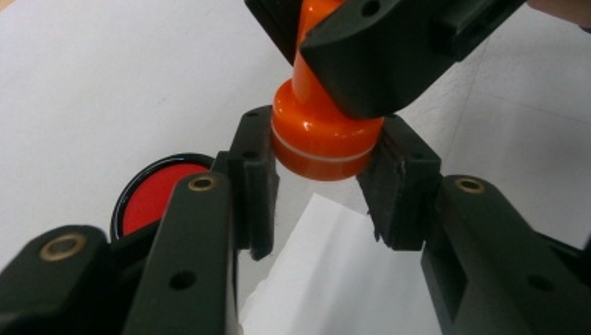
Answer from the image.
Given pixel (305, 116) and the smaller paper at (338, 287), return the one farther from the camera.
the smaller paper at (338, 287)
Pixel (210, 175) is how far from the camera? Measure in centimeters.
approximately 7.9 cm
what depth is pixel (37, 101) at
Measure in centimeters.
approximately 23.5 cm
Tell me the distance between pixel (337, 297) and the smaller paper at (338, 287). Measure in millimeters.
approximately 5 mm
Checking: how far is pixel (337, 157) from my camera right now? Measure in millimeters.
approximately 89 mm
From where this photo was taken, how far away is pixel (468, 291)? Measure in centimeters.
approximately 6.4 cm
